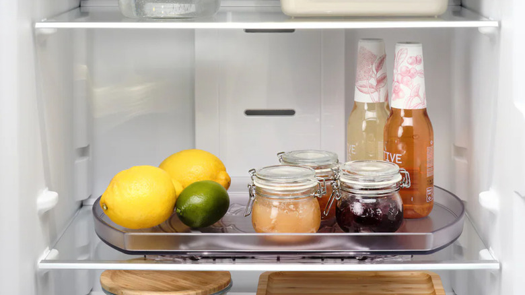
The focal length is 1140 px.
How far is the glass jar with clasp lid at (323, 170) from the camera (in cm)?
144.4
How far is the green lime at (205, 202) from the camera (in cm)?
139.3
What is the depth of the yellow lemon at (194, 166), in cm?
148.2
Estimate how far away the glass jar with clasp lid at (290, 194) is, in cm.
136.0
